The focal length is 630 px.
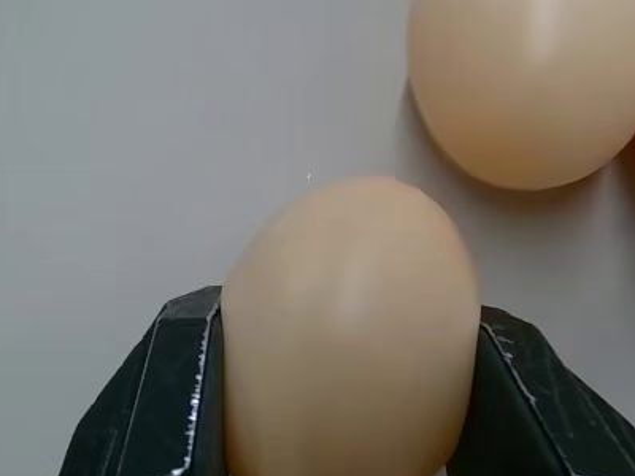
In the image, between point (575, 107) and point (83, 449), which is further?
point (575, 107)

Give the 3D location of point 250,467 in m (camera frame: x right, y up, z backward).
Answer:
(-0.008, -0.028, -0.074)

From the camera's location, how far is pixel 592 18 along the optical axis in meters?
0.095

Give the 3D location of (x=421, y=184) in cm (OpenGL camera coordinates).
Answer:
(1.9, 0.9, -11.5)

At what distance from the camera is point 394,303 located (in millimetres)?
72

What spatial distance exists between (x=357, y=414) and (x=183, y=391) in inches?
0.77

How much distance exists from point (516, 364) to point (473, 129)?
4.1cm

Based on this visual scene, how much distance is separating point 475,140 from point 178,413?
6.4 centimetres

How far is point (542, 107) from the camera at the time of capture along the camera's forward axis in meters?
0.096

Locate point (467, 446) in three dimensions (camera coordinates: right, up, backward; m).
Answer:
(0.019, -0.026, -0.079)

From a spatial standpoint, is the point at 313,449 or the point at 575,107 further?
the point at 575,107

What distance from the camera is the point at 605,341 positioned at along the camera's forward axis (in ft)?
0.348

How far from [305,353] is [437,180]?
56mm

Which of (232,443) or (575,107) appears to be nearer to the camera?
(232,443)

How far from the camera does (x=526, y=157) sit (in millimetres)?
99

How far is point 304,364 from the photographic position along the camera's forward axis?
0.071m

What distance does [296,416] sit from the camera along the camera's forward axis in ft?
0.232

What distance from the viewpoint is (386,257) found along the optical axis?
75 millimetres

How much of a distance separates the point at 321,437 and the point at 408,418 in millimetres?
10

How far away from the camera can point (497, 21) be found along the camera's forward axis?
95 millimetres
